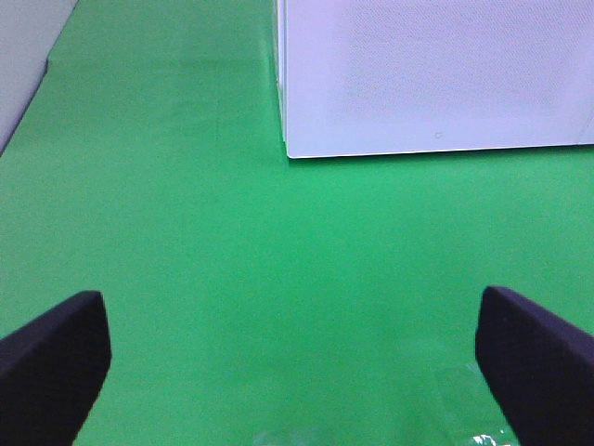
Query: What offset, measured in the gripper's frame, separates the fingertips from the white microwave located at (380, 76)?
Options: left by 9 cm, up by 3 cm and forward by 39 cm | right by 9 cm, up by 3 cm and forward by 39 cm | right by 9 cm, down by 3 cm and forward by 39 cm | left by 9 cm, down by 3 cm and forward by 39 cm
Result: right by 9 cm, up by 3 cm and forward by 39 cm
